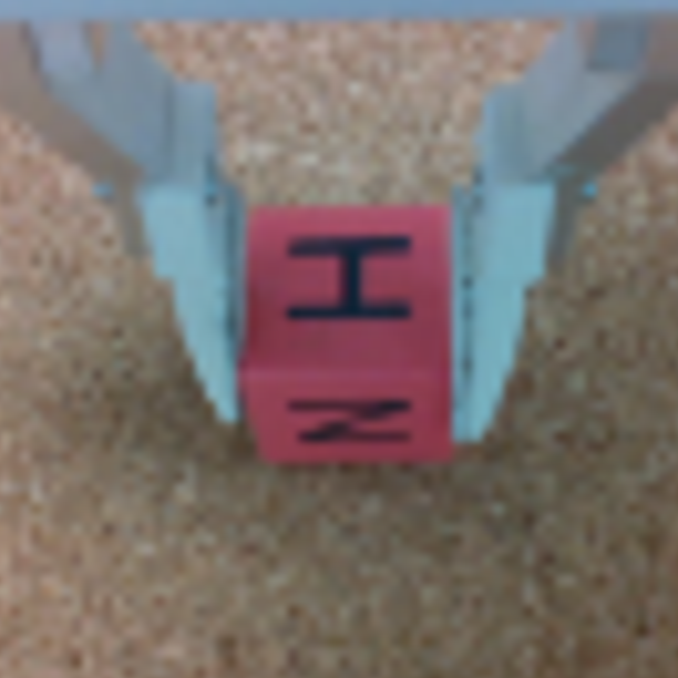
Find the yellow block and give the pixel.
I don't see the yellow block anywhere in the frame.

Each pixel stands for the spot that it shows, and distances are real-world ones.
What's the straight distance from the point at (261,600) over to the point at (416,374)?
~50 millimeters

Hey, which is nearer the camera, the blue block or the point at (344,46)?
This image doesn't seem to have a blue block in it.

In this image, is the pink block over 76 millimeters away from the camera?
Yep

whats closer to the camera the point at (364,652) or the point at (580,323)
The point at (364,652)

